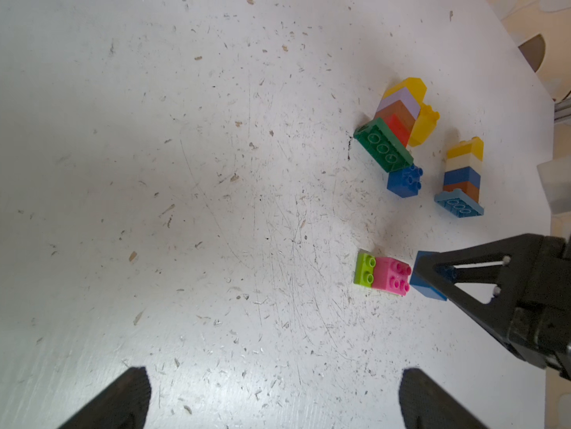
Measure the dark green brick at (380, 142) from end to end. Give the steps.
Physical span ~ 6.6 cm
Edge pixels: (365, 124), (402, 169)
Span in pixels = sqrt((402 - 365)**2 + (169 - 124)**2) = 58 px
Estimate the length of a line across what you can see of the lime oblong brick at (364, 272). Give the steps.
Physical span ~ 3.2 cm
Edge pixels: (363, 285), (367, 253)
Span in pixels = sqrt((367 - 363)**2 + (285 - 253)**2) = 32 px
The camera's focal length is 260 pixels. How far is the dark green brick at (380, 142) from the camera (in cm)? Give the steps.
Distance from the camera = focal length * physical span / span in pixels = 260 * 6.6 / 58 = 29.6 cm
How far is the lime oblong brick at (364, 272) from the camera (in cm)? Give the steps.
Distance from the camera = focal length * physical span / span in pixels = 260 * 3.2 / 32 = 26.0 cm
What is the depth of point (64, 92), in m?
0.16
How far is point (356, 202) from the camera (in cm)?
28.2
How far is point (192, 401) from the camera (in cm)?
19.1
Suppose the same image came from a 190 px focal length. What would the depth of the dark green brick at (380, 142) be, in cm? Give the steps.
Distance from the camera = focal length * physical span / span in pixels = 190 * 6.6 / 58 = 21.6 cm
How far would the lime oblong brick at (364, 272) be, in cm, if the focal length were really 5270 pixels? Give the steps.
Distance from the camera = focal length * physical span / span in pixels = 5270 * 3.2 / 32 = 527.0 cm
